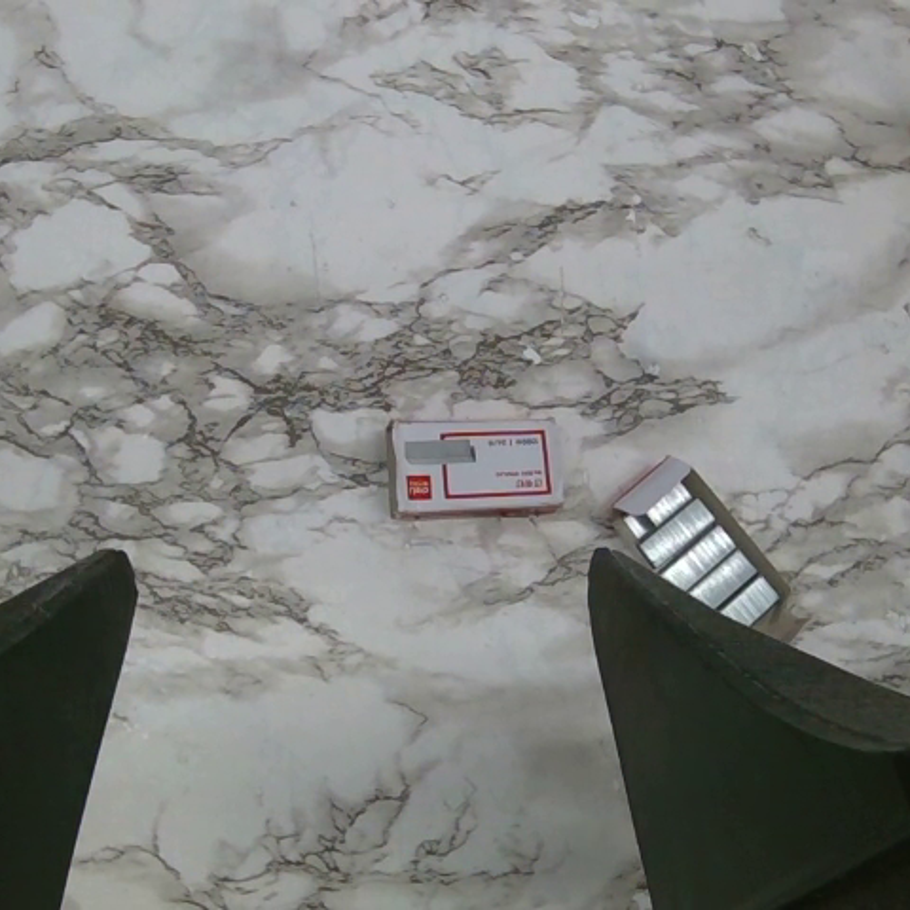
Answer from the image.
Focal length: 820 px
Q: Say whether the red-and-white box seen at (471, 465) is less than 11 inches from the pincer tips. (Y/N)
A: Y.
